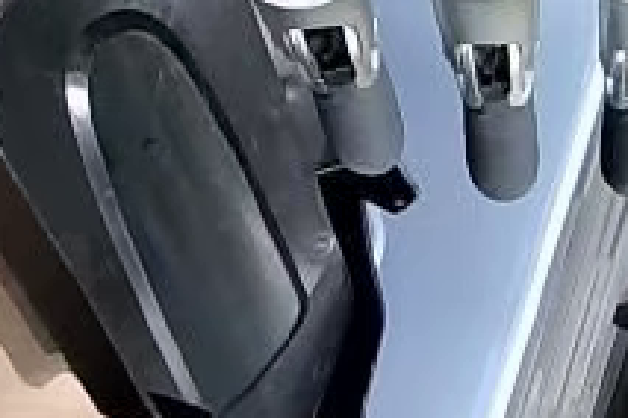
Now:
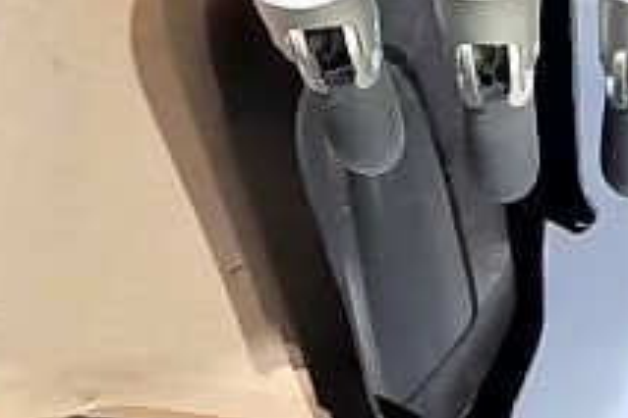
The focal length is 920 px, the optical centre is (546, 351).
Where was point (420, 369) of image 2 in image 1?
[244, 369]
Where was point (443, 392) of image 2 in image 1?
[279, 393]
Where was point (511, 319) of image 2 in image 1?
[350, 310]
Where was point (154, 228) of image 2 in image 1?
out of view
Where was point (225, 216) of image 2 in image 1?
out of view
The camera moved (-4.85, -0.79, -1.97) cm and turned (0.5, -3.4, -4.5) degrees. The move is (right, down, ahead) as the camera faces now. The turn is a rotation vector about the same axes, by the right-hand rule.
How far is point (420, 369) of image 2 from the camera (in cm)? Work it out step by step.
Same point in image 1: (244, 369)
Lens distortion: small
Without the rotation = (244, 369) rotated by (-0.5, 3.4, 4.5) degrees = (303, 355)
Parallax in x = 303 - 420 = -117 px
Pixels from centre = 303 - 546 = -243 px
Depth = (focal length * move right - pixels from centre * move ahead) / parallax = (920 * (-4.85) - (-243) * (-1.97)) / (-117) = (-4462 - 478.71) / (-117) = -4940.71 / (-117) = 42.2 cm
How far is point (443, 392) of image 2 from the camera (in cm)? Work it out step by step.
Same point in image 1: (279, 393)
Lens distortion: small
Without the rotation = (279, 393) rotated by (-0.5, 3.4, 4.5) degrees = (334, 382)
Parallax in x = 334 - 443 = -109 px
Pixels from centre = 334 - 546 = -212 px
Depth = (focal length * move right - pixels from centre * move ahead) / parallax = (920 * (-4.85) - (-212) * (-1.97)) / (-109) = (-4462 - 417.64) / (-109) = -4879.64 / (-109) = 44.8 cm
